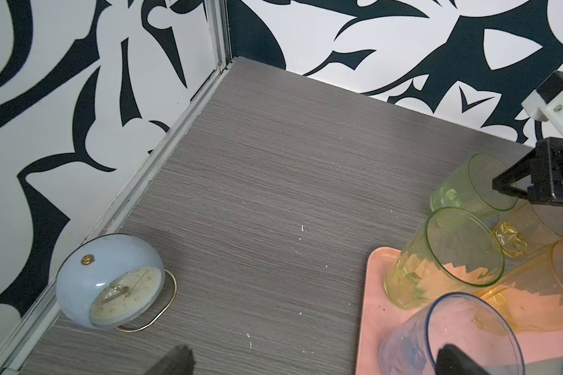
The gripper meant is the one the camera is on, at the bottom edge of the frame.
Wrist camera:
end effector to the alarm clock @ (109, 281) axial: 13 cm
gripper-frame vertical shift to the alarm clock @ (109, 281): 7 cm down
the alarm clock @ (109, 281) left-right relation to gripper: left
